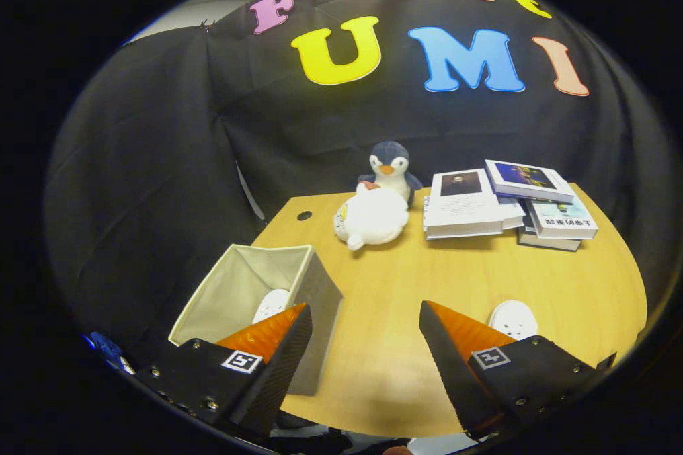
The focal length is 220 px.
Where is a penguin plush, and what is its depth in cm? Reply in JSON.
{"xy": [389, 154], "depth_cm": 52.5}
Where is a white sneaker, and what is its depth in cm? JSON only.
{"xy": [511, 318], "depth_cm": 25.4}
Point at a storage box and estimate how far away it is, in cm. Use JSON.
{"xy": [255, 271], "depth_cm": 40.2}
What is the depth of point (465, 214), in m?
0.426
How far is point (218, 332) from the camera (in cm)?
28.8
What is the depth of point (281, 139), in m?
0.799
